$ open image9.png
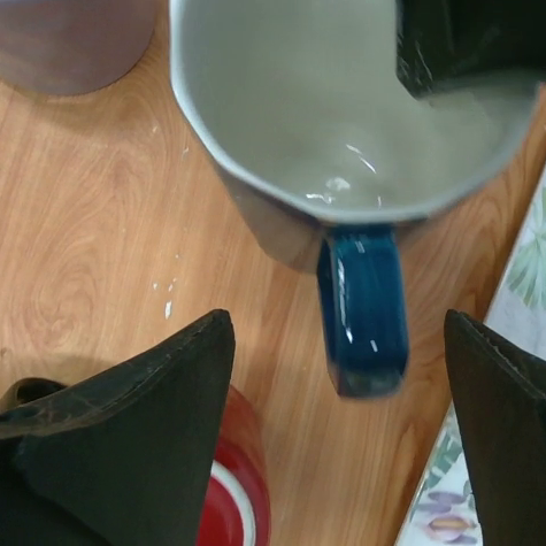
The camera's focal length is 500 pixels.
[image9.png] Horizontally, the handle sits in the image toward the right.
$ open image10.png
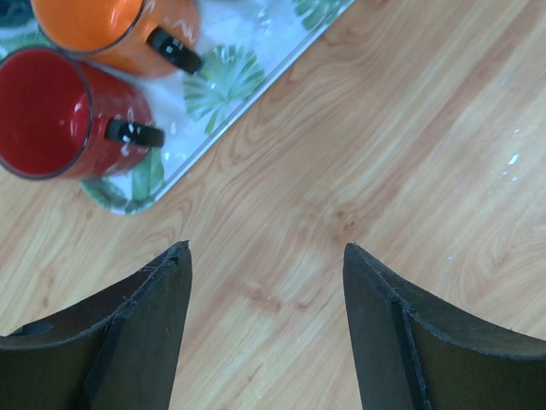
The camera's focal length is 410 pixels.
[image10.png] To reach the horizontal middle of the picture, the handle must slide right.
